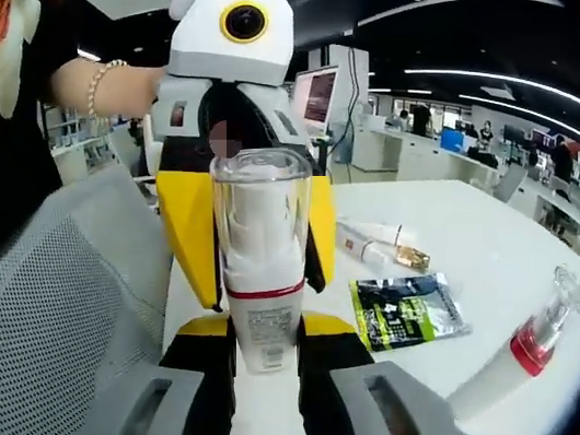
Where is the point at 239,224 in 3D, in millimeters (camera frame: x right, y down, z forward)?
(-13, 2, 60)

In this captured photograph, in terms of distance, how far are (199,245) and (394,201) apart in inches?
24.23

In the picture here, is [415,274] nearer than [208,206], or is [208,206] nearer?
[208,206]

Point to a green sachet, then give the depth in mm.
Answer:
(407, 309), 249 mm

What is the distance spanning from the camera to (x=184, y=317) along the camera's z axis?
0.230 metres

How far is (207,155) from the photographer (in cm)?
8.9

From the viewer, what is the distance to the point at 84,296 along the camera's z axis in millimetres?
150

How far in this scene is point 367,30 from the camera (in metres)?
3.001

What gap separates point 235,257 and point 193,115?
0.259 ft

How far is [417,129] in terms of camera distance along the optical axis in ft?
12.677

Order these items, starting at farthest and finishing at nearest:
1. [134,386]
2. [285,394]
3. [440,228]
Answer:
[440,228] > [285,394] > [134,386]

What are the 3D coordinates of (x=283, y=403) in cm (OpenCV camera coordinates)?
(0.0, 16.1, 15.2)

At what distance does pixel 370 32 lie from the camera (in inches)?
120.60

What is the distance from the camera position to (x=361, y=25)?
285.6cm

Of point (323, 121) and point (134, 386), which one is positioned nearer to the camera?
point (134, 386)

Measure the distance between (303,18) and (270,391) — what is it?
2.863ft

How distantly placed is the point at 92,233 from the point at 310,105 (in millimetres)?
764

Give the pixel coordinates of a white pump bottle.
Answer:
[264, 277]

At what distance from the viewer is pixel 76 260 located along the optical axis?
0.157 m
